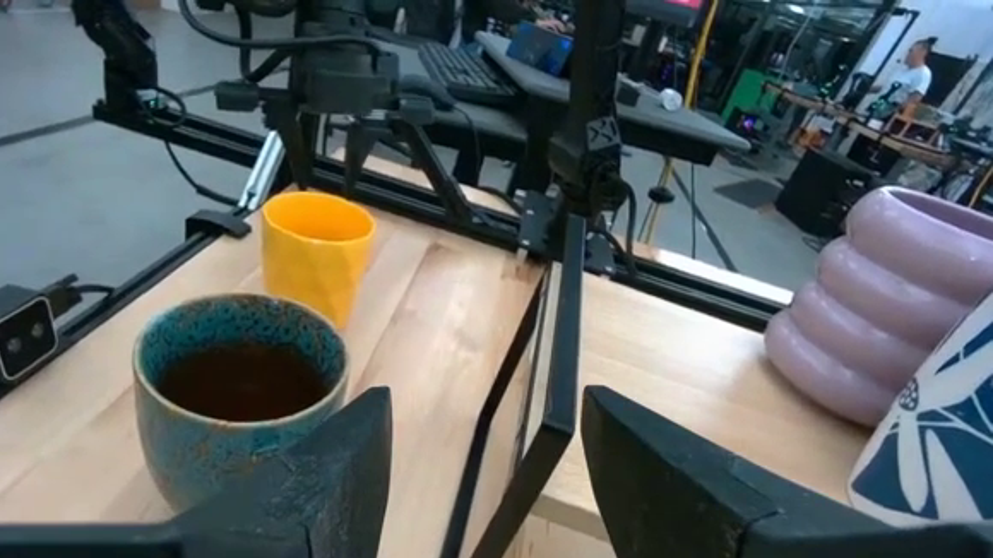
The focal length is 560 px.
Q: Could a small rightward step, from the camera's view, help line the gripper up with the dark mug at 242,360? Return JSON.
A: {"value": "no"}
Q: From which side should air be blown at the speckled mug at 202,451 to move it away from the photo's middle, left or right? Return JSON.
A: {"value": "right"}
Q: Would cropping away the left half of this picture keep the dark mug at 242,360 in view? Return JSON.
A: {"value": "no"}
Q: Which side edge, right or left, would the speckled mug at 202,451 leave the frame through if it took the longest horizontal path out? Return JSON.
A: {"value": "right"}
